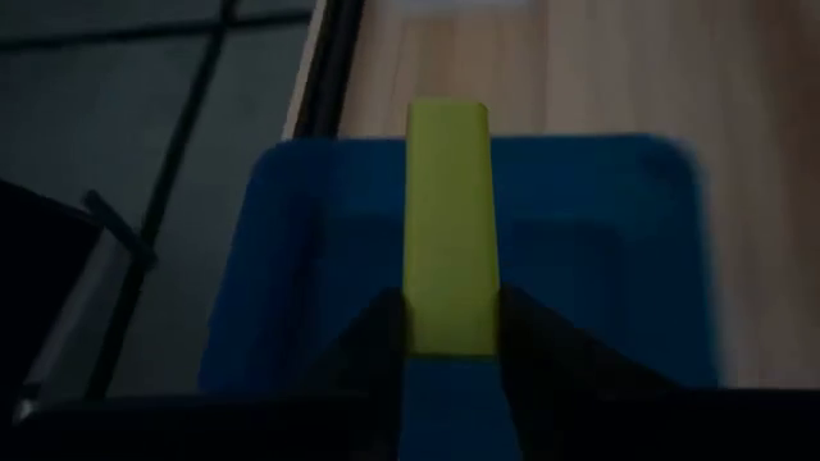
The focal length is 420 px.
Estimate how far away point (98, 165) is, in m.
1.46
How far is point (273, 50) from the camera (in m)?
1.47
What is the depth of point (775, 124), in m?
0.21
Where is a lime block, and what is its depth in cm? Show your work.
Pixel: (447, 219)
Endpoints: (404, 226), (495, 228)
Span in the image = √((495 - 404)² + (228 - 226)²) = 91 px
Physical span ≈ 2.3 cm
Distance from the camera = focal length × physical span / span in the image = 420 × 2.3 / 91 = 10.6 cm
